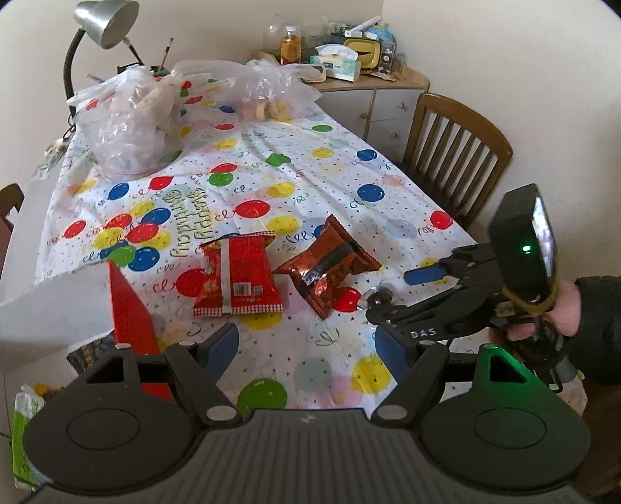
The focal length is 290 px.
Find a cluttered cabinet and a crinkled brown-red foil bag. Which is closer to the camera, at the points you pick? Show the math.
Cluttered cabinet: pixel (369, 92), depth ≈ 86.5 cm
Crinkled brown-red foil bag: pixel (330, 266), depth ≈ 31.5 cm
Comparison: 31.5 < 86.5
Closer to the camera: crinkled brown-red foil bag
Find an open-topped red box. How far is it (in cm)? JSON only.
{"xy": [131, 309], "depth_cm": 23.7}
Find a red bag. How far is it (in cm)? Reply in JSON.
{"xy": [239, 275], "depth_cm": 32.5}
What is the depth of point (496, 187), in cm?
88.4
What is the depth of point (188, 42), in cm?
70.3
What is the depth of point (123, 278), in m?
0.244
